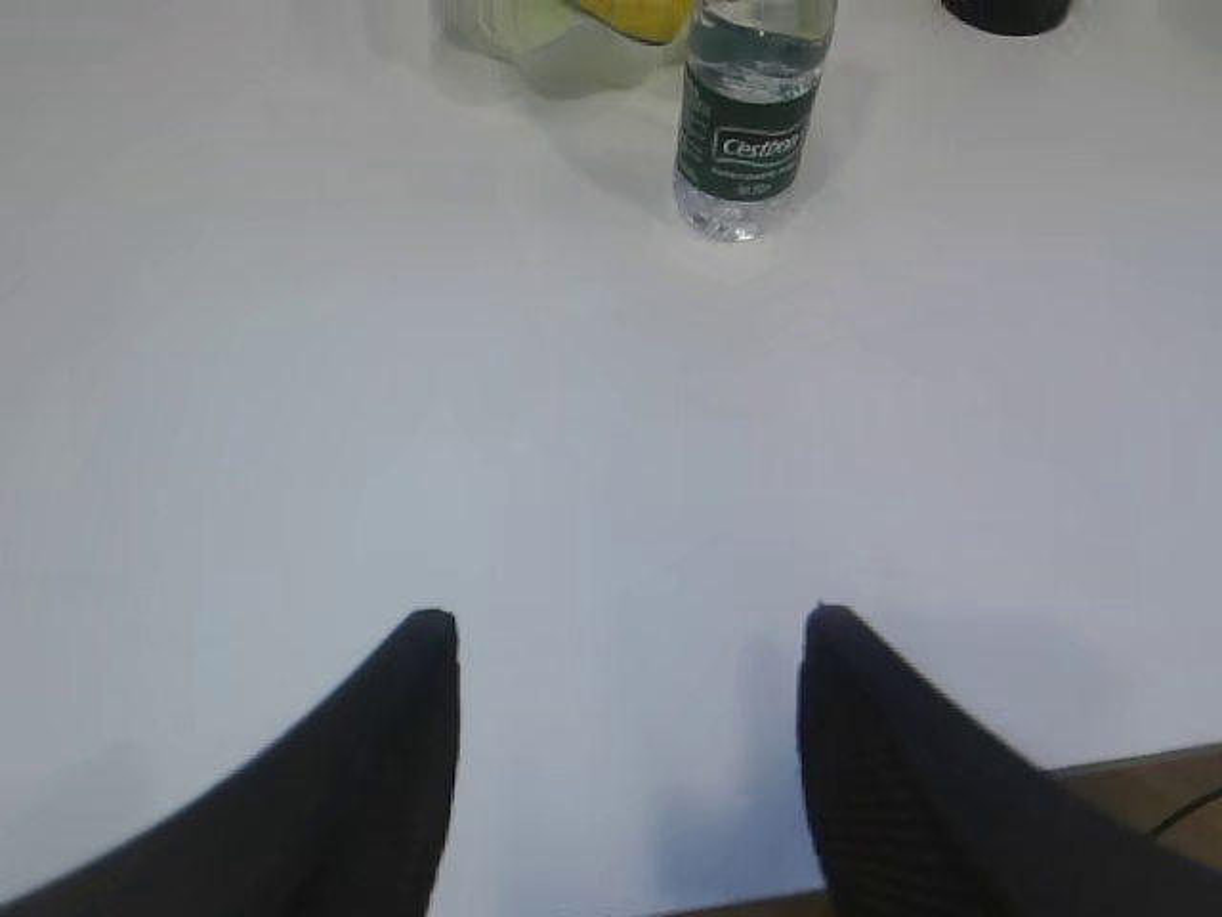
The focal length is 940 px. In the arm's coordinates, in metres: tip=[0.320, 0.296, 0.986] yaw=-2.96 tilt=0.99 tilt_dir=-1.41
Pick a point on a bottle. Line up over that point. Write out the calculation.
Bottle: at (751, 127)
Where the gripper would land: below the image
Offset right in the image ≈ 0.059 m
Offset up in the image ≈ 0.297 m
Image right, in the arm's axes = (cos(yaw), sin(yaw)) = (cos(-2.96), sin(-2.96)) = (-0.984, -0.181)
Image up, in the arm's axes = (-sin(yaw), cos(yaw)) = (0.181, -0.984)
Move = offset right · image right + offset up · image up = 0.059 · (-0.984, -0.181) + 0.297 · (0.181, -0.984) = (-0.004, -0.303) m
Target = tip + move = (0.320, 0.296) + (-0.004, -0.303) = (0.316, -0.007) m
Length of the move = √((-0.004)² + (-0.303)²) = 0.303 m
Lined up before the move (within 0.02 m)? 0.303 ≥ 0.02, so no
